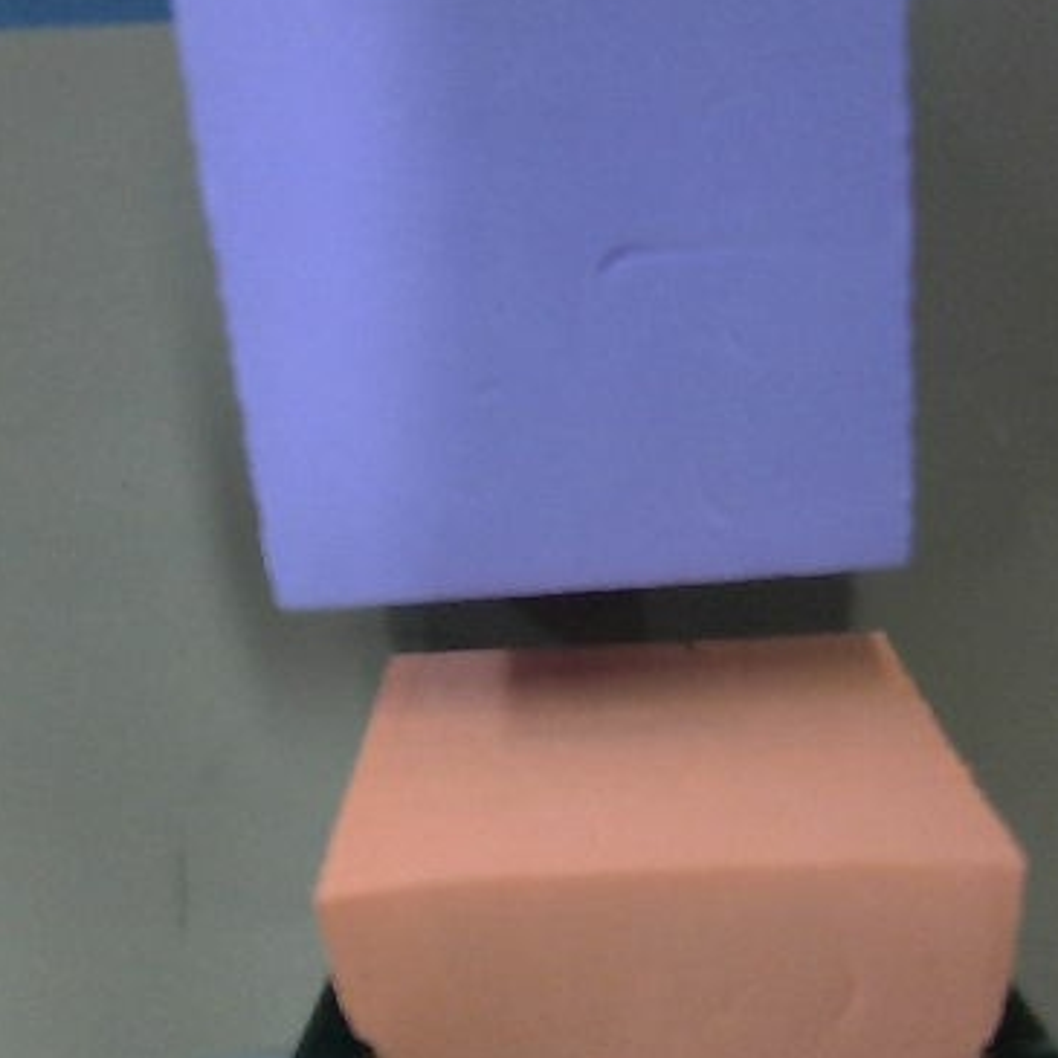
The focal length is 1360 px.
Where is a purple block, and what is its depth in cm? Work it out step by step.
Location: (560, 227)
Opposite edges: (225, 281), (909, 265)
Span in the image = sqrt((909 - 225)**2 + (281 - 265)**2) = 684 px
Real span ~ 5.9 cm
Depth = focal length * real span / span in the image = 1360 * 5.9 / 684 = 11.7 cm
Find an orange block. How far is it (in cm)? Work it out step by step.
Location: (671, 908)
Opposite edges: (340, 989), (1004, 989)
Span in the image = 1004 - 340 = 664 px
Real span ~ 5.9 cm
Depth = focal length * real span / span in the image = 1360 * 5.9 / 664 = 12.1 cm
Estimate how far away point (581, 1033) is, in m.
0.121
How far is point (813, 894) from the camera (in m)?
0.116
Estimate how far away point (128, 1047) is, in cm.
21.2
